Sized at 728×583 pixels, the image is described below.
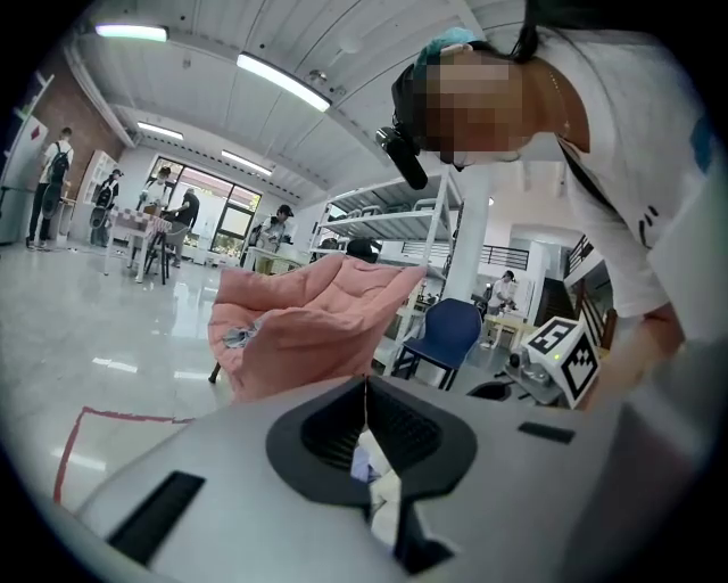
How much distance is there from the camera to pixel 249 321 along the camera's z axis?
586mm

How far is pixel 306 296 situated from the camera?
0.893 m

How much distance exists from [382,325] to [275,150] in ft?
14.067

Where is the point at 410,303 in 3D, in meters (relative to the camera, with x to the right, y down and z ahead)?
(0.357, 0.110, 1.279)

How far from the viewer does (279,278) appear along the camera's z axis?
0.823 meters

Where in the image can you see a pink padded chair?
(308, 325)

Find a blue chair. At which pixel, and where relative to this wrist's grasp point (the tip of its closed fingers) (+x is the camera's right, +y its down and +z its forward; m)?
(451,331), offset (0.677, 0.282, 1.123)

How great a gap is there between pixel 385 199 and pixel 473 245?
4.130 ft

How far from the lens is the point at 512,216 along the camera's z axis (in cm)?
552.3

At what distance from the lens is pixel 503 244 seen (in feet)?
19.091

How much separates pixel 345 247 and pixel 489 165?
203.8cm

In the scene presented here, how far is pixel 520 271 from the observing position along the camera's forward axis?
5336 millimetres

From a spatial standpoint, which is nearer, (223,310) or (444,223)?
(223,310)

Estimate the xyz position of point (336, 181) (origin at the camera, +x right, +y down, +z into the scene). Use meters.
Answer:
(-0.671, -2.640, 3.759)

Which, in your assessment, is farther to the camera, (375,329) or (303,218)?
(303,218)

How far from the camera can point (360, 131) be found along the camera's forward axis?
6.656 ft

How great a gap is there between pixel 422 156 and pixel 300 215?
4.147m

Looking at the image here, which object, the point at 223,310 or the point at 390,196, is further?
the point at 390,196

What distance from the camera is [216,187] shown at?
3479mm
